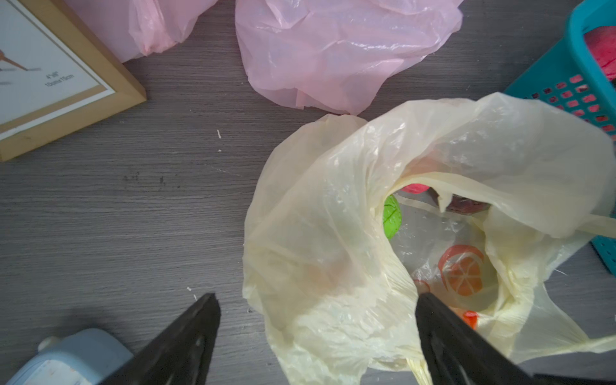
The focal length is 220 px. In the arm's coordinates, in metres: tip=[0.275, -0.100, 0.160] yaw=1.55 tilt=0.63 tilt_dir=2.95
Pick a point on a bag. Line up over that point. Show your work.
Bag: pixel (321, 50)
Where the gripper would land: (295, 256)
Error right in the picture: about 0.018 m
Error up in the picture: about 0.173 m
Picture right, in the arm's axes = (cos(yaw), sin(yaw)) = (cos(1.55), sin(1.55)) = (0.021, 1.000)
Picture up, in the arm's axes = (-sin(yaw), cos(yaw)) = (-1.000, 0.021)
Move = error right * picture right + error up * picture up = 0.018 * (0.021, 1.000) + 0.173 * (-1.000, 0.021) = (-0.173, 0.022) m
New position = tip + move = (0.275, -0.100) + (-0.173, 0.022) = (0.102, -0.078) m
Distance to move = sqrt((-0.173)^2 + 0.022^2) = 0.174 m
Lined up already (within 0.02 m)? 0.174 >= 0.02, so no
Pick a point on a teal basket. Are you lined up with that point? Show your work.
Teal basket: pixel (565, 79)
Where the gripper would land: (295, 256)
Error right in the picture: about 0.267 m
Error up in the picture: about 0.166 m
Picture right, in the arm's axes = (cos(yaw), sin(yaw)) = (cos(1.55), sin(1.55)) = (0.021, 1.000)
Picture up, in the arm's axes = (-sin(yaw), cos(yaw)) = (-1.000, 0.021)
Move = error right * picture right + error up * picture up = 0.267 * (0.021, 1.000) + 0.166 * (-1.000, 0.021) = (-0.160, 0.270) m
New position = tip + move = (0.275, -0.100) + (-0.160, 0.270) = (0.115, 0.170) m
Distance to move = sqrt((-0.160)^2 + 0.270^2) = 0.314 m
Lined up (within 0.02 m)? 0.314 >= 0.02, so no
